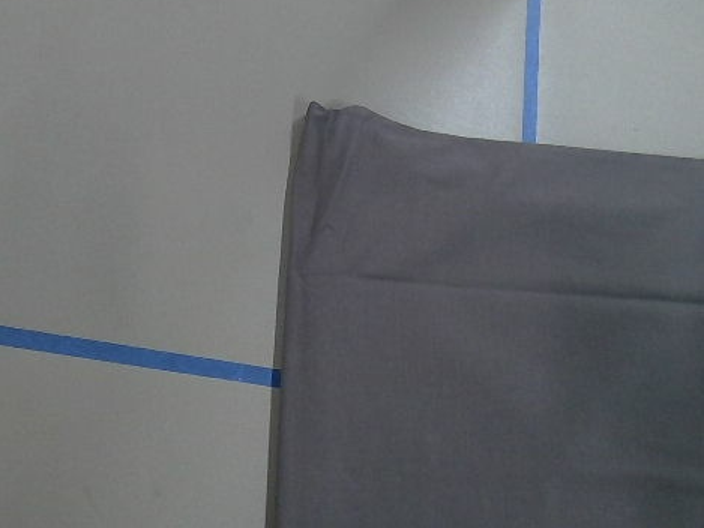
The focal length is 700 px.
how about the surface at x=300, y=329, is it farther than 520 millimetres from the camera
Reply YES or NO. NO.
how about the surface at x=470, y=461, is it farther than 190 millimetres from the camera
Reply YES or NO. YES.
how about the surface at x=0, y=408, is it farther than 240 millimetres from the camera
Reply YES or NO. YES.
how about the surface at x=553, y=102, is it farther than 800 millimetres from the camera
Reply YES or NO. NO.
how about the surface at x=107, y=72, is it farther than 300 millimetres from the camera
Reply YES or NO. YES.
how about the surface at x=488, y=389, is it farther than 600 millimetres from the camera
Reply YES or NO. NO.
